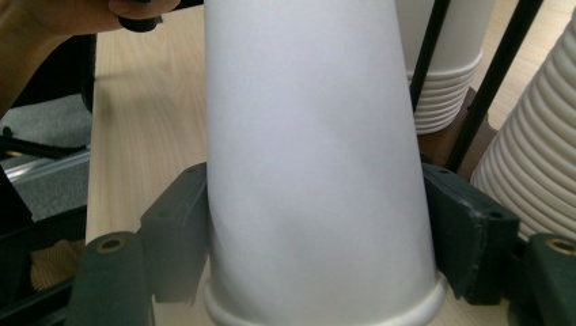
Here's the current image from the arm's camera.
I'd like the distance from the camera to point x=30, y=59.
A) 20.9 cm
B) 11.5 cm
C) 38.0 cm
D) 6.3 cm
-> A
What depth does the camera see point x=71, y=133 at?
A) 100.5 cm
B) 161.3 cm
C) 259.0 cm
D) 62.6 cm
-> A
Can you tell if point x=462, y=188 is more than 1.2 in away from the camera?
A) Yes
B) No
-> A
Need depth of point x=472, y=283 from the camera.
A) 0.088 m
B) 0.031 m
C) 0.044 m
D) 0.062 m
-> D
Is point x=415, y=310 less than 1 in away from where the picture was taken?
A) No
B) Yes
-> A
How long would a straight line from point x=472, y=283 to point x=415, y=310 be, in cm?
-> 1.4 cm
